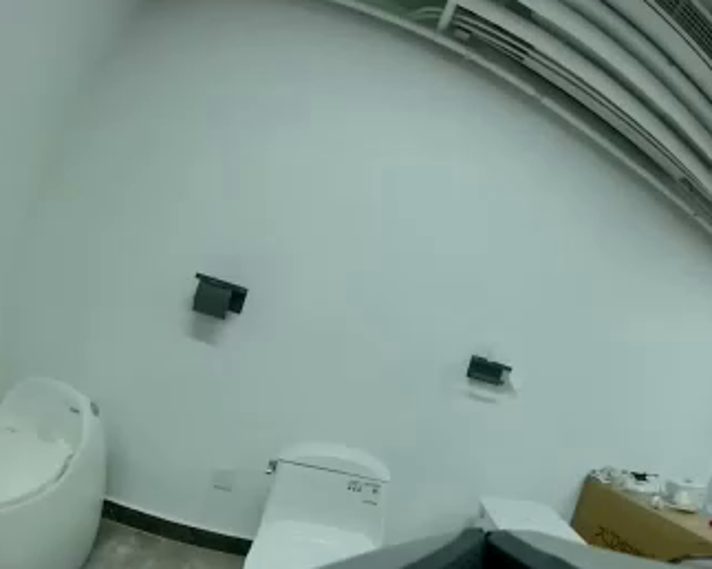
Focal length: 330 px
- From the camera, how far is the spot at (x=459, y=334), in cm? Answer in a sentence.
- From the viewpoint of this photo, the spot at (x=459, y=334) is 140.7 centimetres away.
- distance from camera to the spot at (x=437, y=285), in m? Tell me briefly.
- The spot at (x=437, y=285) sits 1.438 metres from the camera.
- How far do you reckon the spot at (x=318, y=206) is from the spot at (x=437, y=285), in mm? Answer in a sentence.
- Measured point to point, the spot at (x=318, y=206) and the spot at (x=437, y=285) are 596 millimetres apart.
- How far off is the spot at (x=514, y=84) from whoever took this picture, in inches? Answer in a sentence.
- The range from the camera to the spot at (x=514, y=84) is 61.2 inches.
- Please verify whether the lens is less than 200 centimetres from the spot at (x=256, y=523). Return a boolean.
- True
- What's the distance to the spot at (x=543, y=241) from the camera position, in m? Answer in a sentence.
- The camera is separated from the spot at (x=543, y=241) by 1.504 metres.
